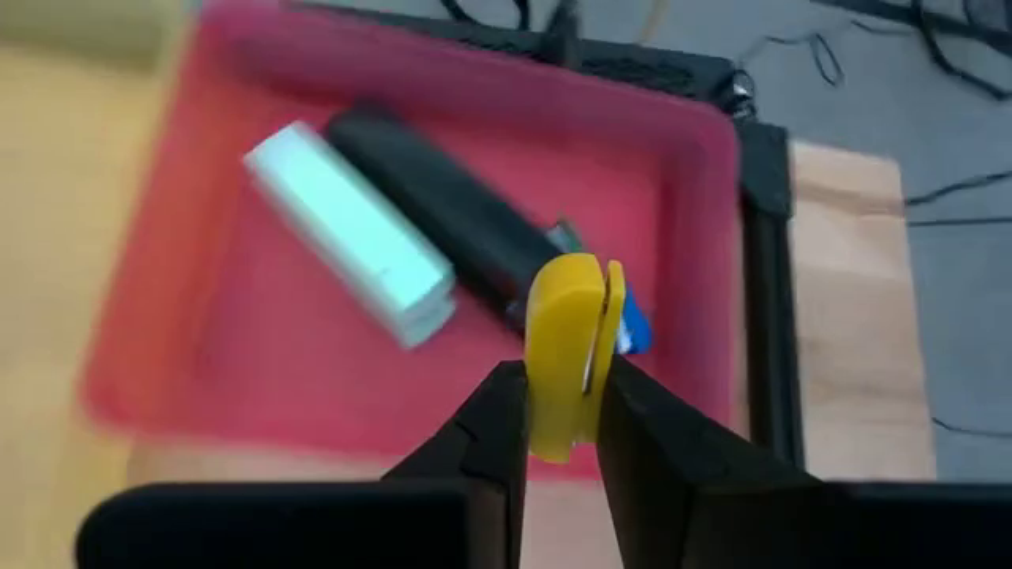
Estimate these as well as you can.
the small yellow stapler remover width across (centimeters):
1.5
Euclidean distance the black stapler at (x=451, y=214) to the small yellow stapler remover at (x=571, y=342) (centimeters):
17.1
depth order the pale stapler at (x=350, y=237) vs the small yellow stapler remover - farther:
pale stapler
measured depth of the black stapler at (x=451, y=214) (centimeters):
24.8
